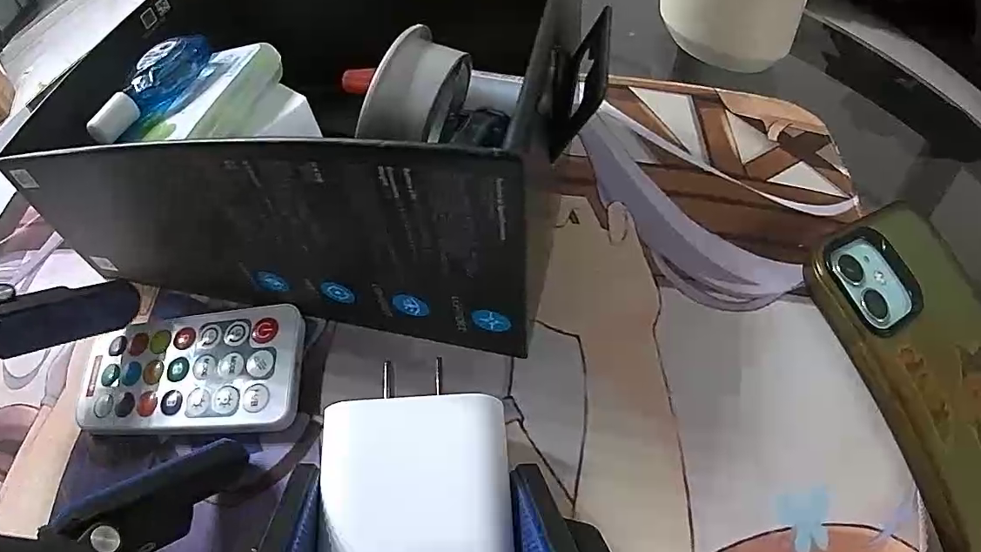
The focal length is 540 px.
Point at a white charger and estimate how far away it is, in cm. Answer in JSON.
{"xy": [413, 482], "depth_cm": 10.5}
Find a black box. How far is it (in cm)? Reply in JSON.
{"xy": [413, 238], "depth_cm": 11.1}
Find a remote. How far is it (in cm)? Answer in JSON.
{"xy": [218, 372], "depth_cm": 15.3}
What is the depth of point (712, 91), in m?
0.185
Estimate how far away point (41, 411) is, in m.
0.169
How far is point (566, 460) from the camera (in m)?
0.130
